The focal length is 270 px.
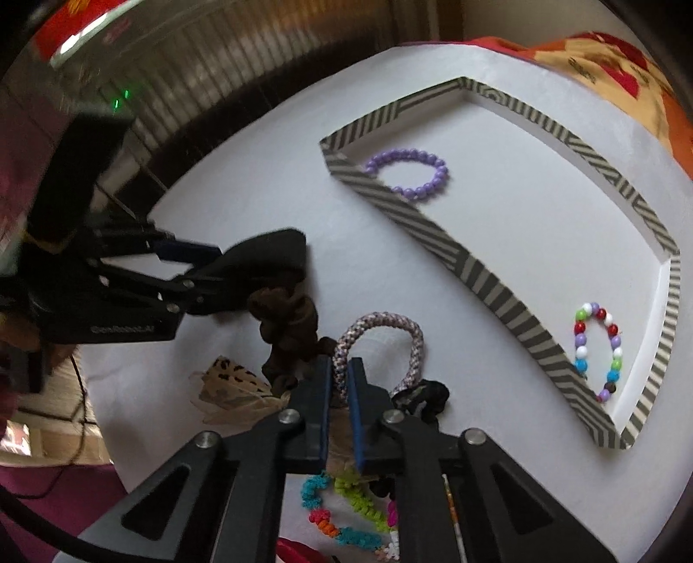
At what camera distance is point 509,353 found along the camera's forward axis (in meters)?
0.14

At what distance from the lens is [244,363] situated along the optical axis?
17.6 cm

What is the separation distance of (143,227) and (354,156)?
0.19 m

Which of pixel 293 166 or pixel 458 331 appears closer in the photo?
pixel 458 331

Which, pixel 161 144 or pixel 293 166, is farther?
pixel 161 144

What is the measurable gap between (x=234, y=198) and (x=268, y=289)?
15.2cm

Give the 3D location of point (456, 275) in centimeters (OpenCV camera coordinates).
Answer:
(8.0, -1.4, 16.2)

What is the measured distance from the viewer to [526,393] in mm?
126

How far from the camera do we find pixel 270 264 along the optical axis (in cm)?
17.0

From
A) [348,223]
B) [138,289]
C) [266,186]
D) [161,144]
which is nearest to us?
[138,289]

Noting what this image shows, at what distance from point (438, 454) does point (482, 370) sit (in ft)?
0.32

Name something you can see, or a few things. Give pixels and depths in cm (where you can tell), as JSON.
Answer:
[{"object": "braided lilac hair tie", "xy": [381, 342]}, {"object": "striped tray", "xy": [498, 294], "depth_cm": 13.0}]

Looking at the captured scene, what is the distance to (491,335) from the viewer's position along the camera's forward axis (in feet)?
0.47

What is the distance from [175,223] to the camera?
0.26 meters

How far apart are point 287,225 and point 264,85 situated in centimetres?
35.7

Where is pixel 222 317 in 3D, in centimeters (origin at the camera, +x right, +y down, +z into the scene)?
(-8.8, 1.7, 19.4)

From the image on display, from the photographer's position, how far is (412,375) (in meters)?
0.14

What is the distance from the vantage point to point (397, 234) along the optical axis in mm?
186
